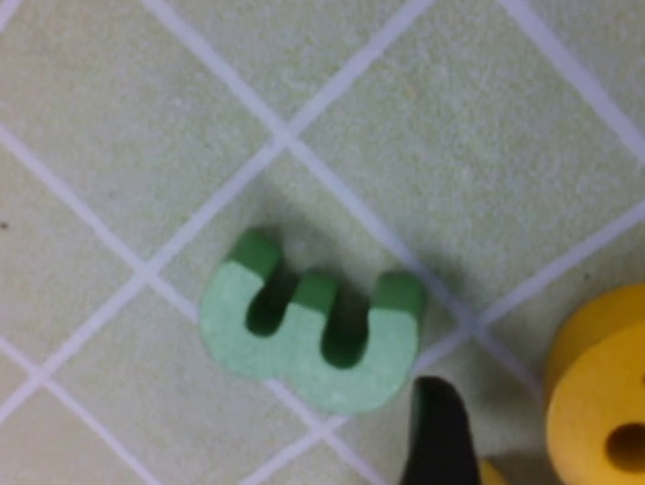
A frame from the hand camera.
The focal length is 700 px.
Distance (the point at (297, 195), the point at (531, 219)) (millimetres) = 38
depth at the point at (588, 100) (millimetres) = 104
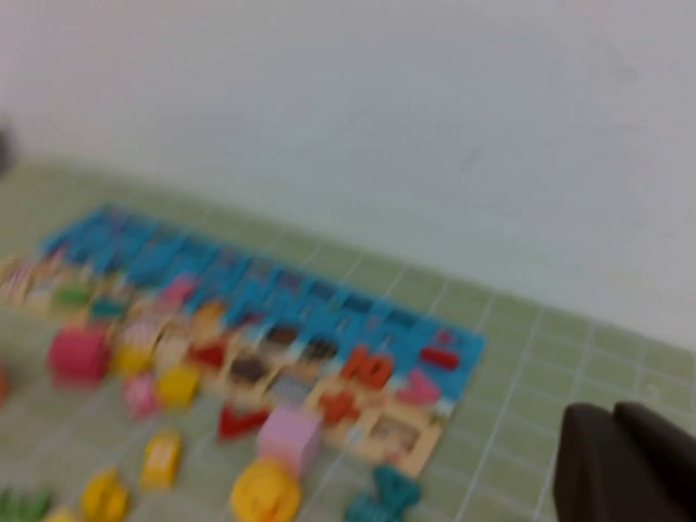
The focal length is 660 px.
Distance (the point at (253, 500), the point at (418, 49)) (millimetres) = 403
depth at the point at (513, 266) (millimetres) = 665
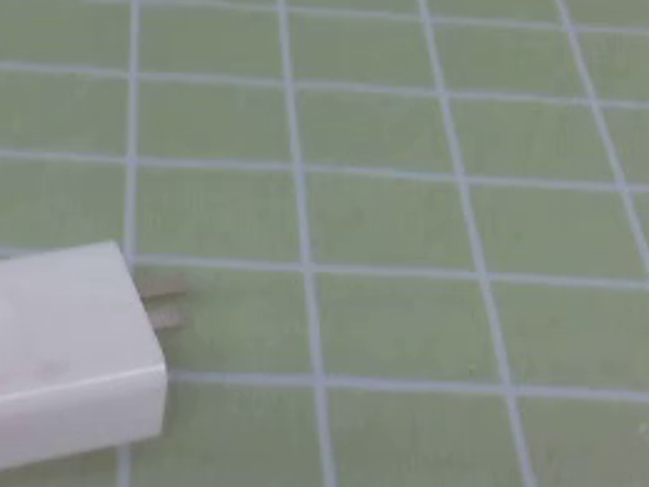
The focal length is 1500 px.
Distance (the point at (637, 233), the point at (470, 143)) (millimetres) = 46
depth at the point at (136, 8) (millimetres) = 399
